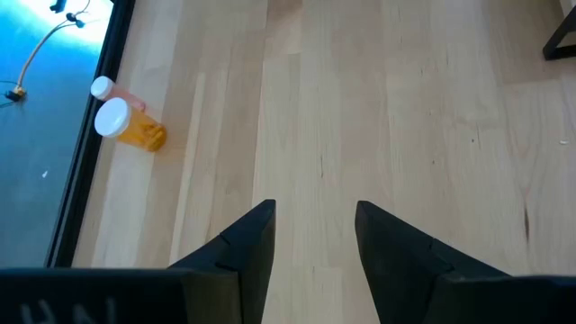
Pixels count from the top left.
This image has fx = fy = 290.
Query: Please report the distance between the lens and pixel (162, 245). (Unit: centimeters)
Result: Roughly 32.6 cm from the viewpoint.
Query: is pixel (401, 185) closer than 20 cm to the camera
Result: No
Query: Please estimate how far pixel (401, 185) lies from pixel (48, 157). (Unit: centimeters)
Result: approx 48.8 cm
